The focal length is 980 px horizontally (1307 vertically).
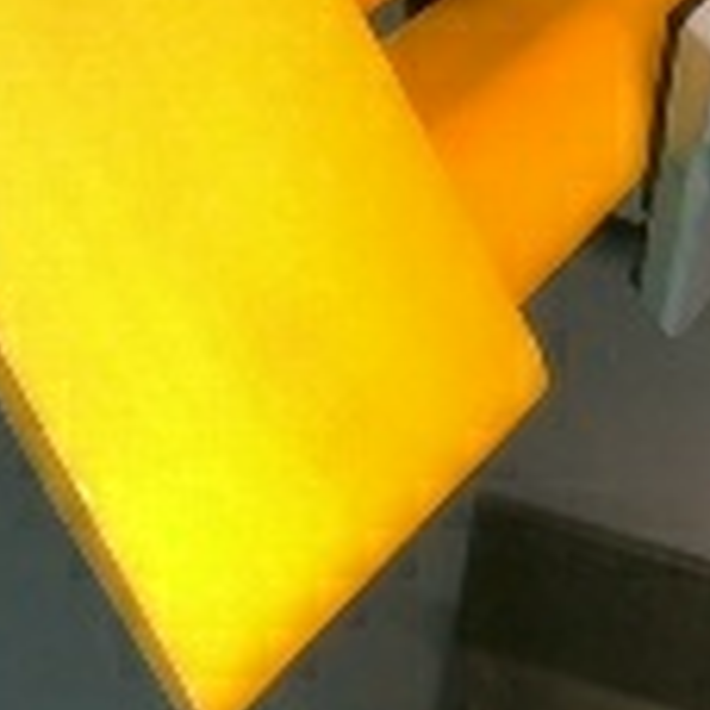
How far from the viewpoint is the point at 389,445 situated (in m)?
0.096

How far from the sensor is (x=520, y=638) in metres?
0.321

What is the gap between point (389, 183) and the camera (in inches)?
3.96

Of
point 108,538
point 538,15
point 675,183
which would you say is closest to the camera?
point 108,538

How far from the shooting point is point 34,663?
13.47 inches

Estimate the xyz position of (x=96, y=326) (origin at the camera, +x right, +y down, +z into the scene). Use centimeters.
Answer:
(-2.3, -0.2, 9.2)

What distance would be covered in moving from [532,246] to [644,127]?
21 mm

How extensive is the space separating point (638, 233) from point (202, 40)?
1.078ft

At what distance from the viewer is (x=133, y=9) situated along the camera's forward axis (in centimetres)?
9.8

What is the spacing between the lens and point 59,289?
9.2 centimetres

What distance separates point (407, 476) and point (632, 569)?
0.229 meters

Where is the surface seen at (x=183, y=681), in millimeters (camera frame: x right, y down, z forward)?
(-15, 22, 89)

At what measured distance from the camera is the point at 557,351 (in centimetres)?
38.0

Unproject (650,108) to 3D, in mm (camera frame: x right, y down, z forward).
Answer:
(38, -24, 121)

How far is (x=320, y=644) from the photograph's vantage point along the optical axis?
1.109 feet

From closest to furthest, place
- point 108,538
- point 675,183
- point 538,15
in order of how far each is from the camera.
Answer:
point 108,538 < point 675,183 < point 538,15

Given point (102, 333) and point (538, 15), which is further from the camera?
point (538, 15)

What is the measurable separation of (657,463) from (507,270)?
0.865 ft

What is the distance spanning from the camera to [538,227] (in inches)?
4.50

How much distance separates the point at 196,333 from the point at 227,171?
0.013 metres

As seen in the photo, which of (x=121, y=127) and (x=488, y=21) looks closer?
(x=121, y=127)

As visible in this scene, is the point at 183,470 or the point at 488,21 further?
the point at 488,21

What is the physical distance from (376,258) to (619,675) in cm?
24.7
